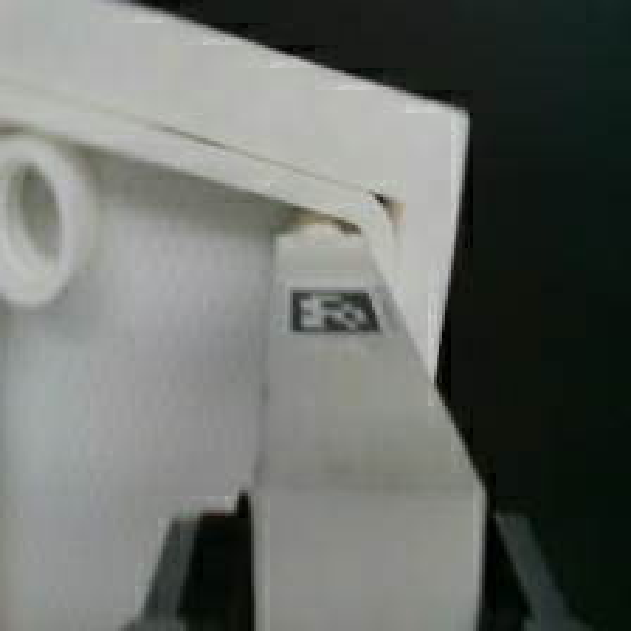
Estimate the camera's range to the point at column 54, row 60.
14.4 cm

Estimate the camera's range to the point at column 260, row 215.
18.2 cm

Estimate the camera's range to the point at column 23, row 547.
19.4 cm

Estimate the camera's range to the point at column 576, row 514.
21.9 cm

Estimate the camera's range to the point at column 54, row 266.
16.3 cm

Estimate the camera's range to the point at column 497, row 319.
20.0 cm

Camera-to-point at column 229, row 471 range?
19.9 cm

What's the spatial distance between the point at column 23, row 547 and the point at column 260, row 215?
13.3 cm

